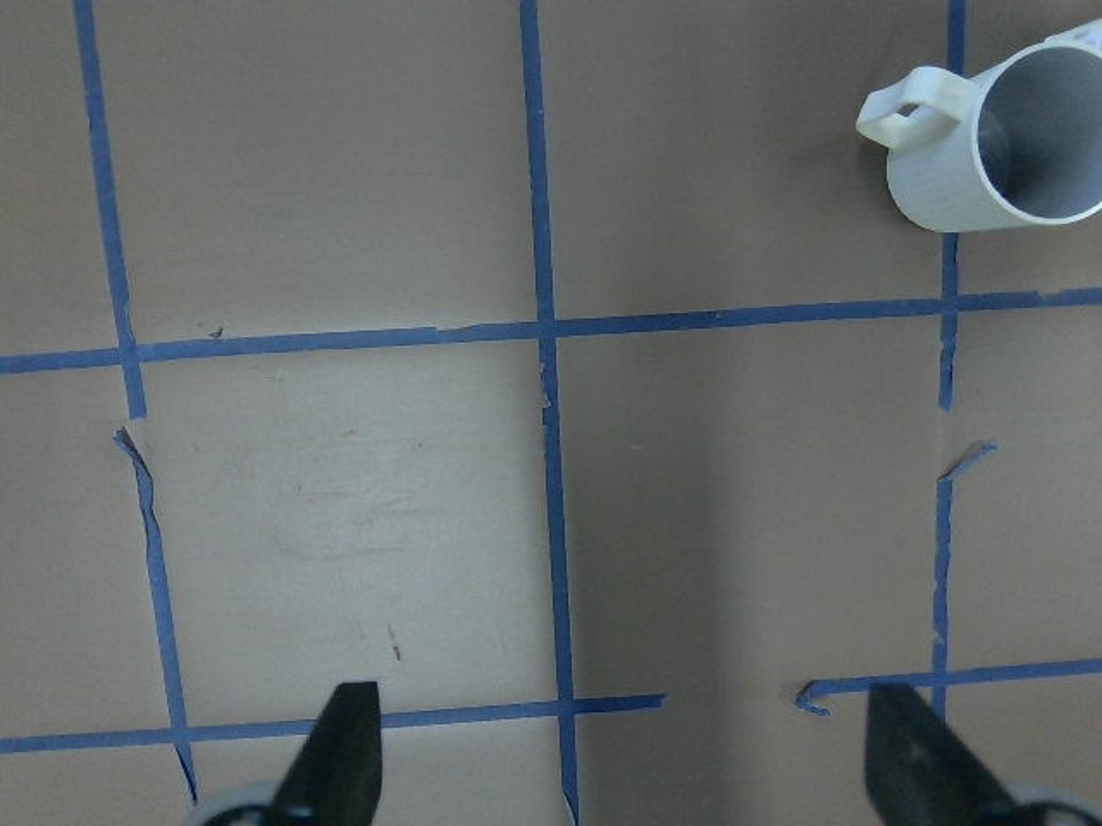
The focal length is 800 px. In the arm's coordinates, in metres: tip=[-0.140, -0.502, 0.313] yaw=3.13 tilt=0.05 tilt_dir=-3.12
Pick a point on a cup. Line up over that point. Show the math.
Cup: at (996, 150)
Where the gripper would land: (552, 453)
Error right in the picture: about 0.257 m
Error up in the picture: about 0.172 m
Picture right, in the arm's axes = (cos(yaw), sin(yaw)) = (cos(3.13), sin(3.13)) = (-1.000, 0.012)
Picture up, in the arm's axes = (-sin(yaw), cos(yaw)) = (-0.012, -1.000)
Move = error right * picture right + error up * picture up = 0.257 * (-1.000, 0.012) + 0.172 * (-0.012, -1.000) = (-0.259, -0.169) m
Goal = tip + move = (-0.140, -0.502) + (-0.259, -0.169) = (-0.399, -0.671) m
Distance to move = sqrt((-0.259)^2 + (-0.169)^2) = 0.309 m
Lined up to begin with (within 0.02 m)? 0.309 >= 0.02, so no
